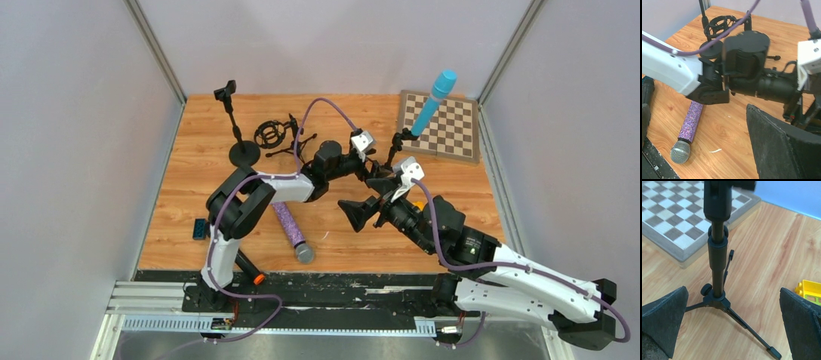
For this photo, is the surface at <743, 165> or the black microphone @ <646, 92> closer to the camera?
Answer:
The surface at <743, 165>.
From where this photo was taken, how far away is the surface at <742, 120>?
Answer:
474 mm.
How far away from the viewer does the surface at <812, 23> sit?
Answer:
241 mm.
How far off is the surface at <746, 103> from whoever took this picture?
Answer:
506 mm.
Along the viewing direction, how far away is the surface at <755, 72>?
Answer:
270 mm.
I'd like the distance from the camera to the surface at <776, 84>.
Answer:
292 mm.
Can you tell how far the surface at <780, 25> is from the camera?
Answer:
720 mm.
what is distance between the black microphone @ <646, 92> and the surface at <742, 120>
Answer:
341 mm.
